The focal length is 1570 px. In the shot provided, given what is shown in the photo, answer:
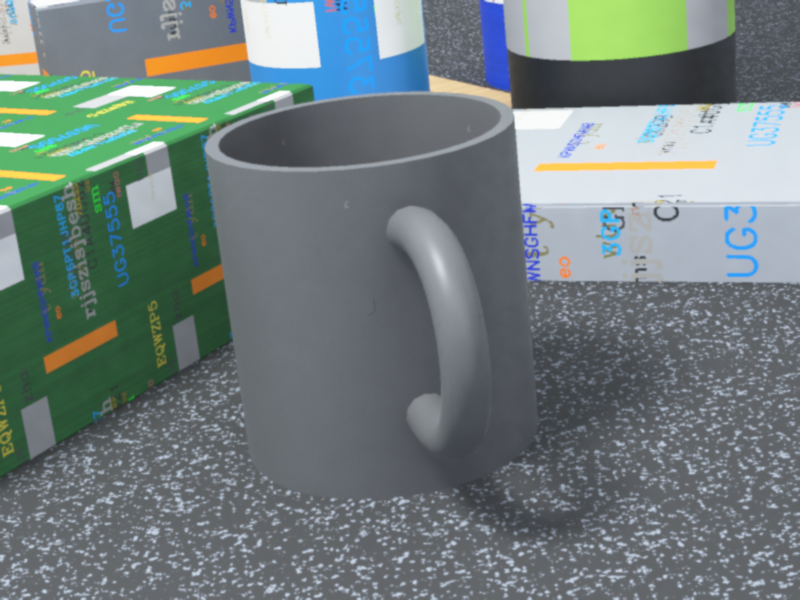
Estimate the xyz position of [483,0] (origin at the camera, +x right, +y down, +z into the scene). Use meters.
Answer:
(0.038, -0.138, 0.722)

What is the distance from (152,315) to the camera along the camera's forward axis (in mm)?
418

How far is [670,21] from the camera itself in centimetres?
56.6

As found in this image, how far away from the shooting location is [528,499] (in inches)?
13.43

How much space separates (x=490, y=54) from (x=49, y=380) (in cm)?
38.7

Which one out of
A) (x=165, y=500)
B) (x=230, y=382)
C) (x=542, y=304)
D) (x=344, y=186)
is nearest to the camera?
(x=344, y=186)

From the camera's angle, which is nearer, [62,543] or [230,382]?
[62,543]

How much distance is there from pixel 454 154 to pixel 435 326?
0.044m

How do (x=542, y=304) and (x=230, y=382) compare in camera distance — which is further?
(x=542, y=304)

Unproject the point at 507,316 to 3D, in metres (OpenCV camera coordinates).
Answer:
(0.024, 0.004, 0.350)

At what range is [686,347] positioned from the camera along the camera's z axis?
0.413 meters

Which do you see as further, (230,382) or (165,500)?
(230,382)

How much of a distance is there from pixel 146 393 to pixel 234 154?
0.084 m

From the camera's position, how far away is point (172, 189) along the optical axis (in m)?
0.420

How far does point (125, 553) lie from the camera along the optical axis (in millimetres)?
336

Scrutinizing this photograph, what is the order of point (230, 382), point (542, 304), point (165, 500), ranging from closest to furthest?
point (165, 500) → point (230, 382) → point (542, 304)

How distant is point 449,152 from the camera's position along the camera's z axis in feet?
1.074

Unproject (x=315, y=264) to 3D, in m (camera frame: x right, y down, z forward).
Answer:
(-0.018, -0.007, 0.331)

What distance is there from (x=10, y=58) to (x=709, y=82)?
307 mm

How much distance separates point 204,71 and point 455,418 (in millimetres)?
355

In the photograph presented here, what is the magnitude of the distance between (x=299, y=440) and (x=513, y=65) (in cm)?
28.8

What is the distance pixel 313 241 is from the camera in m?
0.330

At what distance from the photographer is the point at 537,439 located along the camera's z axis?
369 millimetres
